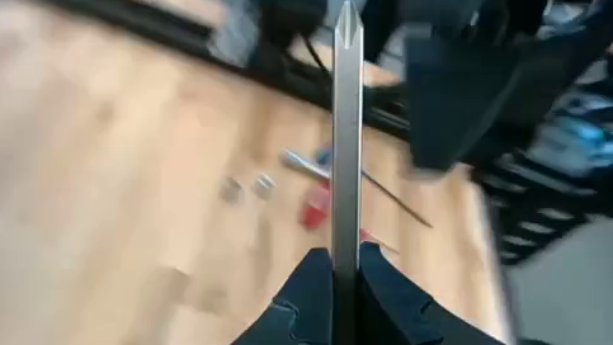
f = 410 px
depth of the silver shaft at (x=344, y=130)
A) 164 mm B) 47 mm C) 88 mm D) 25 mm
C
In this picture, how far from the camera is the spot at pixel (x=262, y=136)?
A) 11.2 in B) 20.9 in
B
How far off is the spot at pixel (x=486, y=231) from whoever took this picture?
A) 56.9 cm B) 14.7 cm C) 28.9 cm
A
